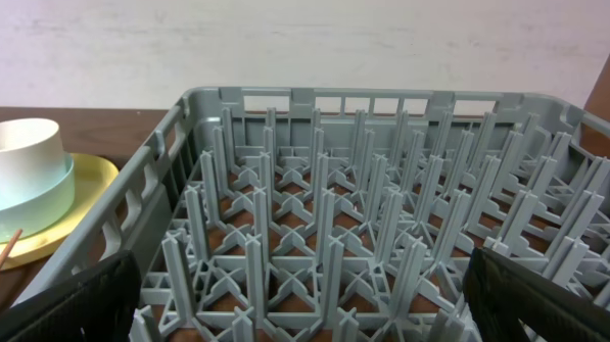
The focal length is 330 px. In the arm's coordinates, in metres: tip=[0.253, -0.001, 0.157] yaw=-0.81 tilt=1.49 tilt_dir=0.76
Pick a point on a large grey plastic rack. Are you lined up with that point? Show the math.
Large grey plastic rack: pixel (325, 209)
Going straight down, the gripper lands: below the image
Gap right in the image ≈ 0.022 m
Gap up in the image ≈ 0.148 m
Image right, in the arm's axes = (cos(yaw), sin(yaw)) = (cos(-0.81), sin(-0.81)) = (0.689, -0.724)
Image up, in the arm's axes = (-sin(yaw), cos(yaw)) = (0.724, 0.689)
Move = gap right * image right + gap up * image up = 0.022 * (0.689, -0.724) + 0.148 * (0.724, 0.689) = (0.122, 0.086) m
Goal = tip + move = (0.253, -0.001) + (0.122, 0.086) = (0.375, 0.085) m
Length of the move = sqrt(0.122^2 + 0.086^2) = 0.149 m
Lined up (within 0.02 m)? 0.149 >= 0.02, so no
